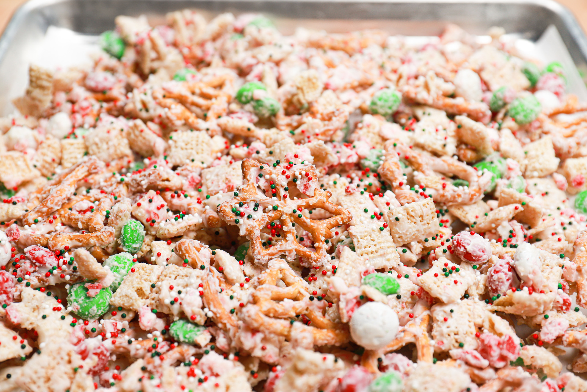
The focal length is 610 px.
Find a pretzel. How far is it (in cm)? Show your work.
Location: (284, 218)
Endpoints: (220, 204), (331, 235)
Size in the image = sqrt((331 - 220)**2 + (235 - 204)**2) = 115 px
Real size ~ 3.8 cm
Distance = focal length * real size / size in the image = 610 * 3.8 / 115 = 20.2 cm
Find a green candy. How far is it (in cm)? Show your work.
Location: (88, 302)
Endpoints: (67, 297), (109, 305)
Size in the image = sqrt((109 - 67)**2 + (305 - 297)**2) = 43 px
Real size ~ 1.4 cm
Distance = focal length * real size / size in the image = 610 * 1.4 / 43 = 19.9 cm
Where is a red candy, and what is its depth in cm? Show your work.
Location: (471, 247)
Endpoints: (452, 238), (491, 256)
Size in the image = sqrt((491 - 452)**2 + (256 - 238)**2) = 43 px
Real size ~ 1.4 cm
Distance = focal length * real size / size in the image = 610 * 1.4 / 43 = 19.9 cm
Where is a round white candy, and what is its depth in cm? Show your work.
Location: (374, 325)
Endpoints: (351, 336), (397, 314)
Size in the image = sqrt((397 - 351)**2 + (336 - 314)**2) = 51 px
Real size ~ 1.5 cm
Distance = focal length * real size / size in the image = 610 * 1.5 / 51 = 17.9 cm
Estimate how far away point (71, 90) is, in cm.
27.3
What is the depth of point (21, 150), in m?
0.24
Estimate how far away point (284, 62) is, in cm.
27.5
